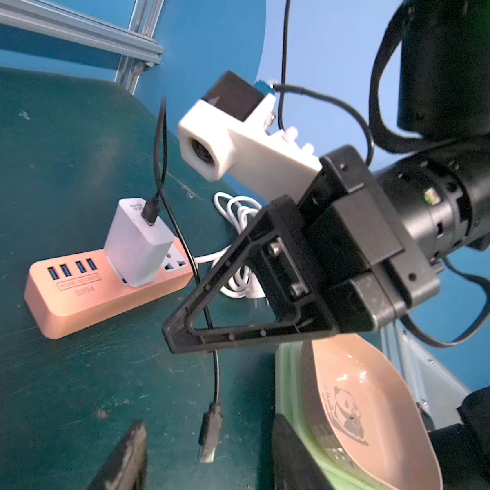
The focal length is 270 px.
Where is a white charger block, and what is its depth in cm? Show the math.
Pixel: (138, 243)
Edge pixels: (110, 229), (165, 256)
Size in the image = sqrt((165 - 110)**2 + (256 - 229)**2) = 61 px
True size ~ 4.9 cm
Distance = focal length * true size / size in the image = 270 * 4.9 / 61 = 21.7 cm
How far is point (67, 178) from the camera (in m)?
0.304
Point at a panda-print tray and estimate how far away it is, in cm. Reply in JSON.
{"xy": [364, 421], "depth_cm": 27.4}
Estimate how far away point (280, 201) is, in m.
0.131
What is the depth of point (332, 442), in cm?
20.3
